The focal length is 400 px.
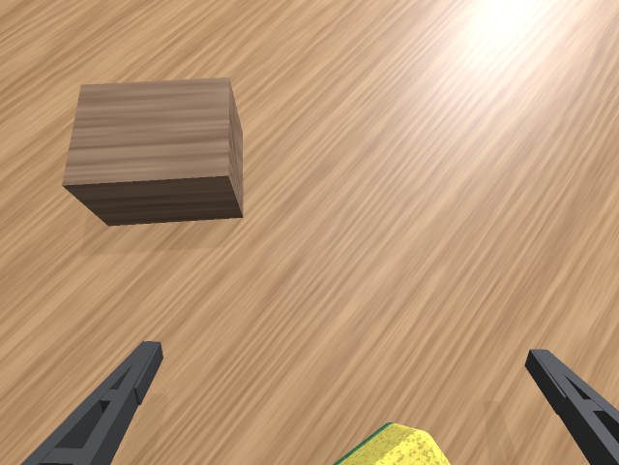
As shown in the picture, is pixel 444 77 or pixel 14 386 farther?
pixel 444 77

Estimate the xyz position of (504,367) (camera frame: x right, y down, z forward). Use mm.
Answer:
(68, 47, 138)

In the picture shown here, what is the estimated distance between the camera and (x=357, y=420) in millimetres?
132

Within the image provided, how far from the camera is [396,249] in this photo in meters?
0.155

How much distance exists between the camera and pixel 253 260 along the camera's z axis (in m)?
0.153

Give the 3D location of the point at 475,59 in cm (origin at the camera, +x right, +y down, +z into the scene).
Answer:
(8.0, -8.4, 19.3)

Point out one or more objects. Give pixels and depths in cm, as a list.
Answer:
- block (157,151): 13.3 cm

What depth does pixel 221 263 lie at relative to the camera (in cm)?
15.2

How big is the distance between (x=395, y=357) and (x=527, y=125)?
0.120 metres

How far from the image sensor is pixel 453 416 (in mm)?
132

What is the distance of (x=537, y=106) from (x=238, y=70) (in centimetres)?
13.9

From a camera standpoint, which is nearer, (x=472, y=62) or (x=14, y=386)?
(x=14, y=386)

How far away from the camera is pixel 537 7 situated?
0.207 metres

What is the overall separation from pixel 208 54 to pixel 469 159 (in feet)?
0.432

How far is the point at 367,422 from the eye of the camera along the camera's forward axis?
0.432 feet

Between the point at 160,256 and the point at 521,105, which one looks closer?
the point at 160,256

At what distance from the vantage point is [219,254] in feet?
0.505

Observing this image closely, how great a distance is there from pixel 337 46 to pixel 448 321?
0.138 m
